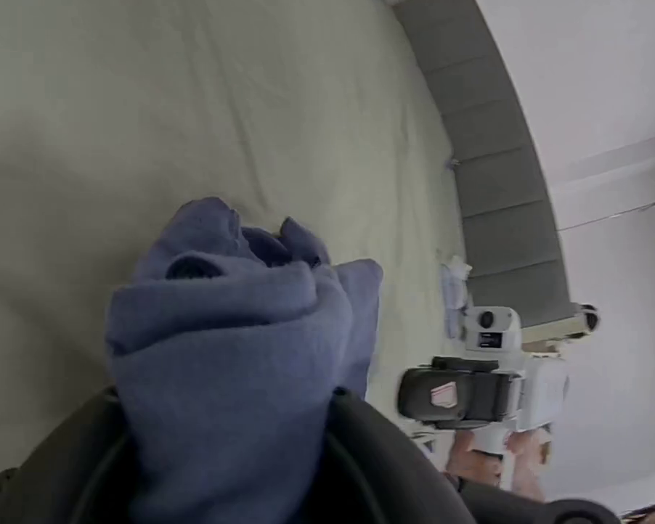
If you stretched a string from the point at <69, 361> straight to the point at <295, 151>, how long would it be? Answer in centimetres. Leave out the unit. 23.1
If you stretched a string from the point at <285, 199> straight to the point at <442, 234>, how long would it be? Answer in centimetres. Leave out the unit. 77.1
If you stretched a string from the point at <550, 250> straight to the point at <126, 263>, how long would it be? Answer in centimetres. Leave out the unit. 118.2
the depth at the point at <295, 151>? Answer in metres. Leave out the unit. 0.303
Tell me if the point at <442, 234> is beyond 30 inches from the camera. yes
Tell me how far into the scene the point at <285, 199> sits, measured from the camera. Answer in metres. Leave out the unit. 0.275
